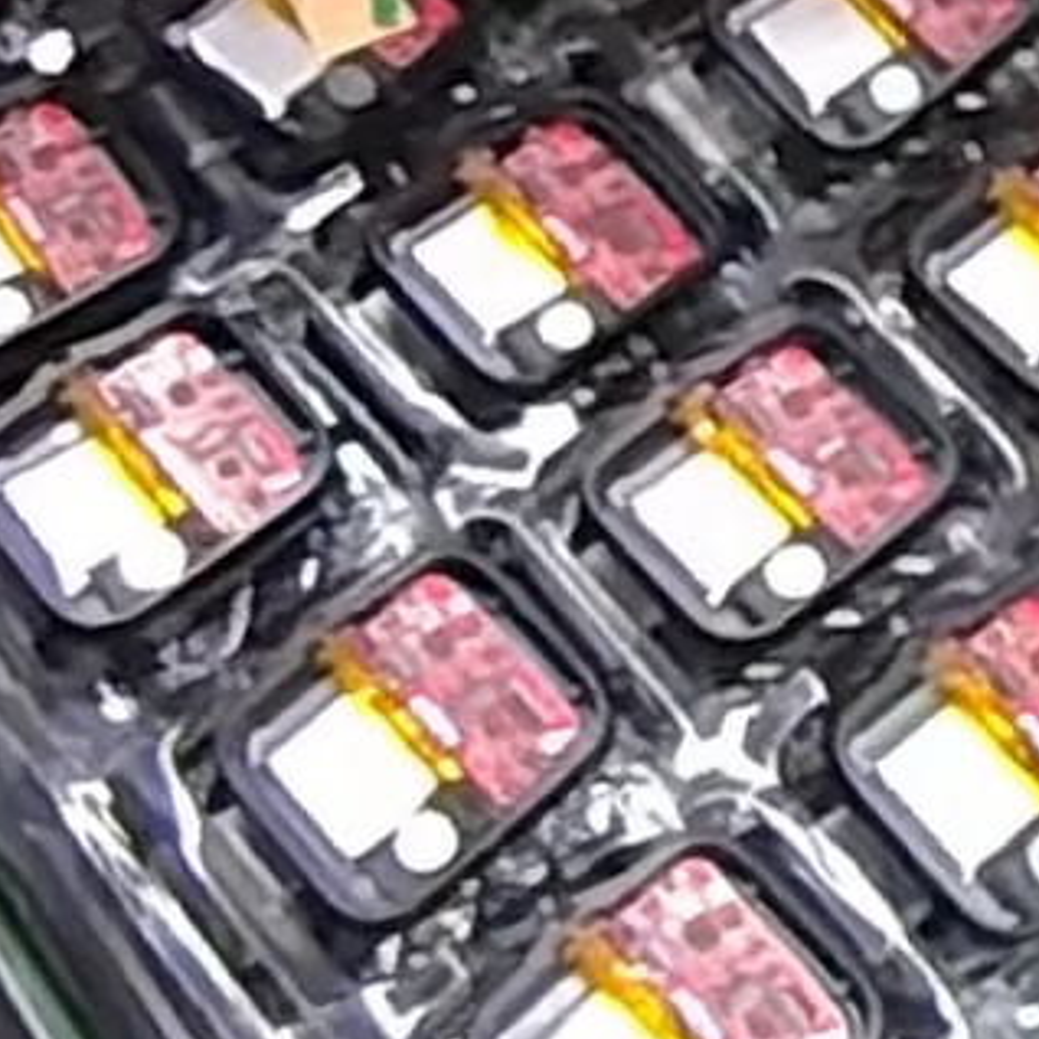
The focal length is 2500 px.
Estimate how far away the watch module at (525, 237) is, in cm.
34.7
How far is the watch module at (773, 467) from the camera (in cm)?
33.0
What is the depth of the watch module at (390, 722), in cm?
31.3
